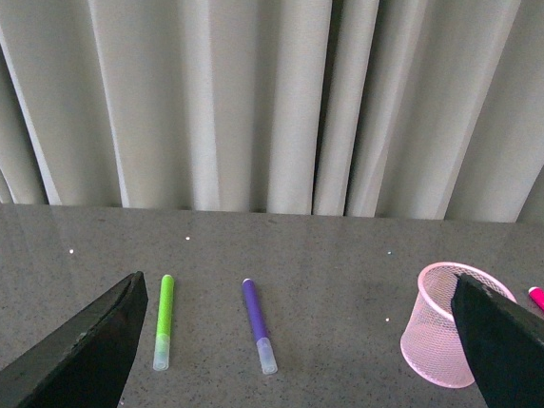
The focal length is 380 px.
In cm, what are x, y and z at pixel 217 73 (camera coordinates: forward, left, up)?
(53.2, 7.7, 18.3)

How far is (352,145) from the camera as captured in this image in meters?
0.603

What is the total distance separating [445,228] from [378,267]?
18.7 centimetres

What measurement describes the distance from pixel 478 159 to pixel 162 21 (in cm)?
55.7

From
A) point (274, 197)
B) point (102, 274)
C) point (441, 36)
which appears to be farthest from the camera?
point (274, 197)

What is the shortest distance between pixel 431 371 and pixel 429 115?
0.392 metres

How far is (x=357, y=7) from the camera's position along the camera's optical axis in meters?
0.493

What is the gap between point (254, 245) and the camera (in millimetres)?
584

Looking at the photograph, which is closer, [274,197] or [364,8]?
[364,8]

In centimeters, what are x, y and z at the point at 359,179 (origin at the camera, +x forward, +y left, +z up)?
(64.5, -14.6, 4.1)

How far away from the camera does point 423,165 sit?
0.653m

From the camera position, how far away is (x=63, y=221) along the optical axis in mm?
608

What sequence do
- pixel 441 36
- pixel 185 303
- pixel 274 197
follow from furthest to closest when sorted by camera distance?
1. pixel 274 197
2. pixel 441 36
3. pixel 185 303

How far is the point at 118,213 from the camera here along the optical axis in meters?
0.639

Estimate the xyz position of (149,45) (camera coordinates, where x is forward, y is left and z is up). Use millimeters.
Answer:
(534, 174, 226)

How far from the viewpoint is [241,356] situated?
407 millimetres

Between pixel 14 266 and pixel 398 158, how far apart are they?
0.616 meters

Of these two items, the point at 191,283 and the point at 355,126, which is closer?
the point at 191,283

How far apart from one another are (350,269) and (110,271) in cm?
33.6

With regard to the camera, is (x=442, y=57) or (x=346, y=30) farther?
(x=442, y=57)

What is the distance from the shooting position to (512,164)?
0.641m

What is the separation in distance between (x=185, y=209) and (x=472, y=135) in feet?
1.649

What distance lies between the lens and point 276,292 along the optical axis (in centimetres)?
49.7
